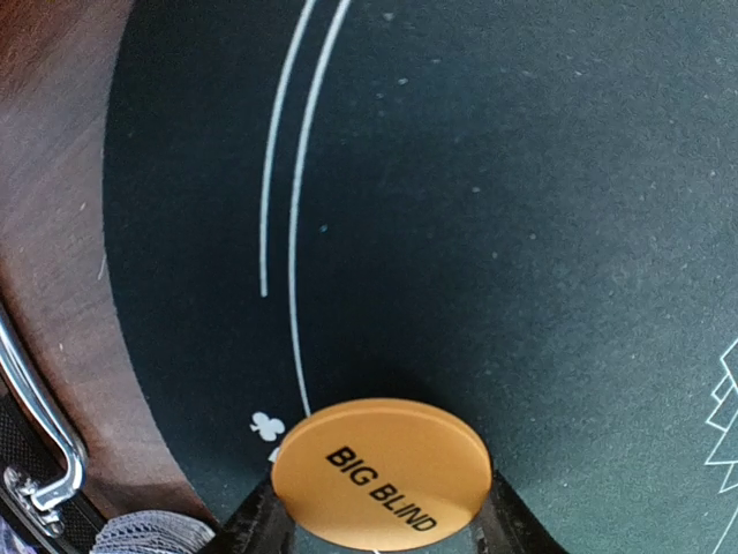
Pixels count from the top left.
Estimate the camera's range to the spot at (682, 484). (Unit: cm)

approximately 8.9 cm

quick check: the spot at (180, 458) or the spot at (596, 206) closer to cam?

the spot at (596, 206)

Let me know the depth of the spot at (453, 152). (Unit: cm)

approximately 6.8 cm

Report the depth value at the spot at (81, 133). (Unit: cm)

approximately 7.4 cm

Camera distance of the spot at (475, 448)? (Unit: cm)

approximately 7.4 cm

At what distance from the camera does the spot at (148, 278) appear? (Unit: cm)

approximately 8.3 cm

